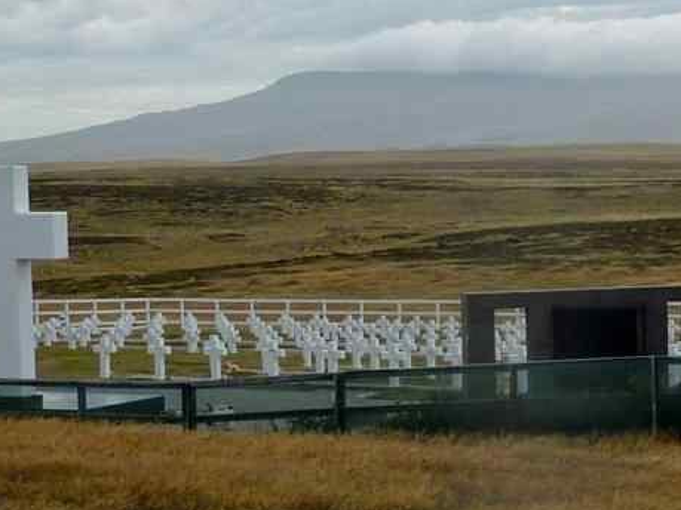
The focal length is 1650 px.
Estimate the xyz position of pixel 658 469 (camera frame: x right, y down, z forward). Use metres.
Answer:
(3.06, 2.07, 15.85)

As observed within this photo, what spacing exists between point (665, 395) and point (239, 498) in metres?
6.72

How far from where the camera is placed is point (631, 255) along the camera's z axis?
72110 millimetres

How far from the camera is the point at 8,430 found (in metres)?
16.8

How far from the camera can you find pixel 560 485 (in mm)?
14731

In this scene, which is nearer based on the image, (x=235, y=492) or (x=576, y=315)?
(x=235, y=492)

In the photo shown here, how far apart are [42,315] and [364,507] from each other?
1231 inches

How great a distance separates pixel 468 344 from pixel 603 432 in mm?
5626

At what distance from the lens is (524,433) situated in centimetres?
1814

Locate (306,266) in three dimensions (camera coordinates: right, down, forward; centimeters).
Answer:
(-155, 51, 7526)

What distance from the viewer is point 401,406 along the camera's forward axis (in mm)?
18013

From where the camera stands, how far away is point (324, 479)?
14.4 m

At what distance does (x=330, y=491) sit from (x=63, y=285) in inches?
2273

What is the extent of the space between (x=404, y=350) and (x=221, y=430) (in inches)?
658

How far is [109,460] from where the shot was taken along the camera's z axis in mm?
14948

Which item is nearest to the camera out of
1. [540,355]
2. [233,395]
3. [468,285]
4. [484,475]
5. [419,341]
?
[484,475]

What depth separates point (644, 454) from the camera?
1696 centimetres

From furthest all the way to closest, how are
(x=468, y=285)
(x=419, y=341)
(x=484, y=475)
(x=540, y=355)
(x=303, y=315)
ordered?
1. (x=468, y=285)
2. (x=303, y=315)
3. (x=419, y=341)
4. (x=540, y=355)
5. (x=484, y=475)

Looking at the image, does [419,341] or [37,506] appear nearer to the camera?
[37,506]

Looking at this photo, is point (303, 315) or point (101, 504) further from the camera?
point (303, 315)

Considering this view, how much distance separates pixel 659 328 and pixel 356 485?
10.0m

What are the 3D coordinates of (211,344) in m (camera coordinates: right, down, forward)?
(-2.42, 1.68, 31.13)

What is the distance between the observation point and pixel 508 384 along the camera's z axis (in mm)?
18138
